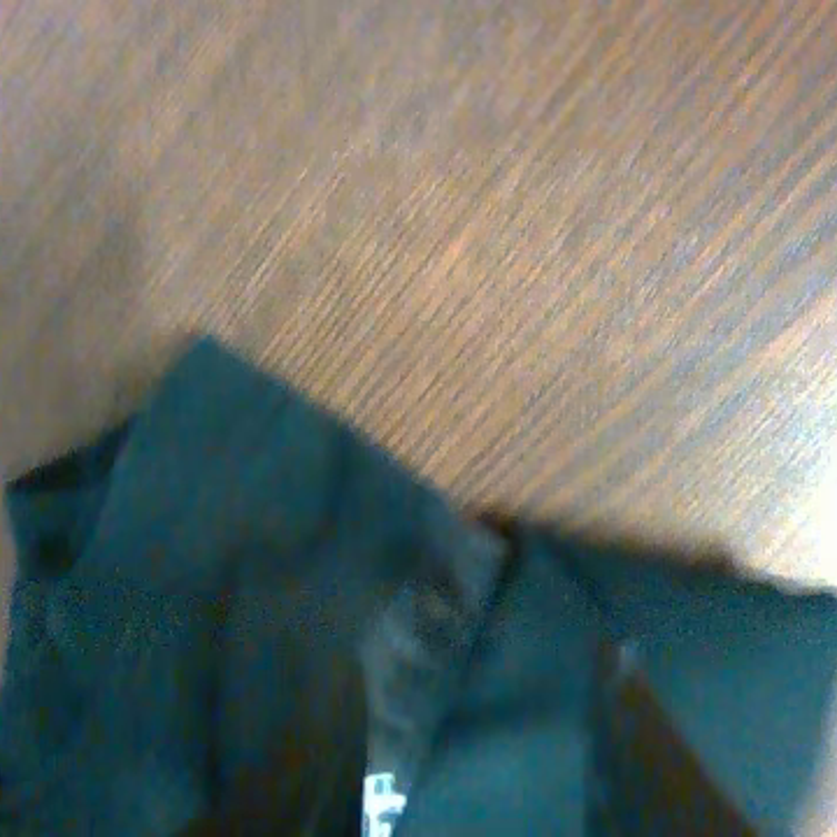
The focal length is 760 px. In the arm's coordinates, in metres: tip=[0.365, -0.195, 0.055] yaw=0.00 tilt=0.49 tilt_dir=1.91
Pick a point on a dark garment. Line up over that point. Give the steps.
Dark garment: pixel (229, 533)
Where the gripper would land: (496, 592)
Gap right in the picture ≈ -0.060 m
Gap up in the picture ≈ 0.010 m
Picture right, in the arm's axes = (cos(yaw), sin(yaw)) = (cos(0.00), sin(0.00)) = (1.000, 0.000)
Picture up, in the arm's axes = (-sin(yaw), cos(yaw)) = (0.000, 1.000)
Move = gap right × picture right + gap up × picture up = -0.060 × (1.000, 0.000) + 0.010 × (0.000, 1.000) = (-0.060, 0.010) m
New position = tip + move = (0.365, -0.195) + (-0.060, 0.010) = (0.305, -0.185) m
Distance to move = √((-0.060)² + 0.010²) = 0.061 m
Lined up to begin with (within 0.02 m)? 0.061 ≥ 0.02, so no
